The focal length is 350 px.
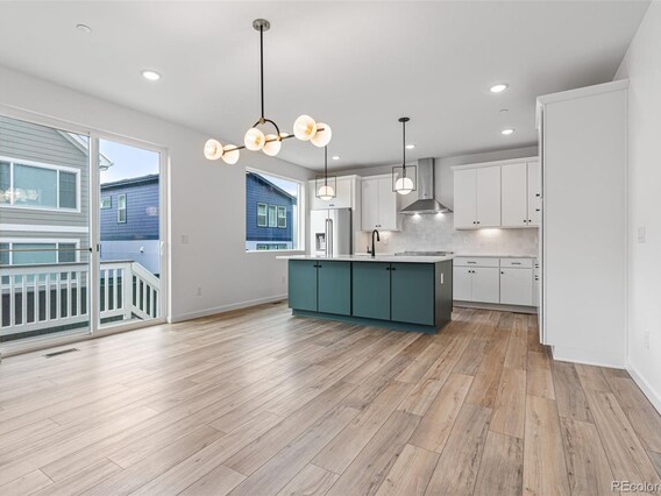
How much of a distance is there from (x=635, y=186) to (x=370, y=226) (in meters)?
4.61

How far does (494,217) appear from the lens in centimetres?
589

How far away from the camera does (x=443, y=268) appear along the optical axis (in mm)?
4537

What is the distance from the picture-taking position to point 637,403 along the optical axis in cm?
240

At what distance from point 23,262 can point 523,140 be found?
684 cm

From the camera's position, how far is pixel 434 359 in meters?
3.26

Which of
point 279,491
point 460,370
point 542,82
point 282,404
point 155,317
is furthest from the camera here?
point 155,317

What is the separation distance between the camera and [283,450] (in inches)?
70.2

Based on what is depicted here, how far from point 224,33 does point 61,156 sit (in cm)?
243

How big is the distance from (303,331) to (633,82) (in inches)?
151

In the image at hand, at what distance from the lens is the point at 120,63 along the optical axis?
10.1 ft

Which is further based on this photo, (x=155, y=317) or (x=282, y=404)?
(x=155, y=317)

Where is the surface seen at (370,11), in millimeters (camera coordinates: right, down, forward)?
(281, -1682, 2483)

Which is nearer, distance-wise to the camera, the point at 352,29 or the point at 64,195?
the point at 352,29

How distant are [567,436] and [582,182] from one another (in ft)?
7.17

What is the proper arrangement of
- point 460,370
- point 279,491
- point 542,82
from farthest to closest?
point 542,82 > point 460,370 > point 279,491

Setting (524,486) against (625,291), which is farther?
(625,291)

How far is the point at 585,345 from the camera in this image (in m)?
3.19

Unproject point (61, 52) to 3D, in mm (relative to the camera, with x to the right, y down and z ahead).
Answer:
(-2335, -1688, 2898)

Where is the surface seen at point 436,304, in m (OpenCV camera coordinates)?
(1.24, 0.66, 4.15)

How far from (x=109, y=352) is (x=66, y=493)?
2214 mm

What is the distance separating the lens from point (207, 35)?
2.71 m

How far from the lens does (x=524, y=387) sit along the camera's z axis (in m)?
2.66
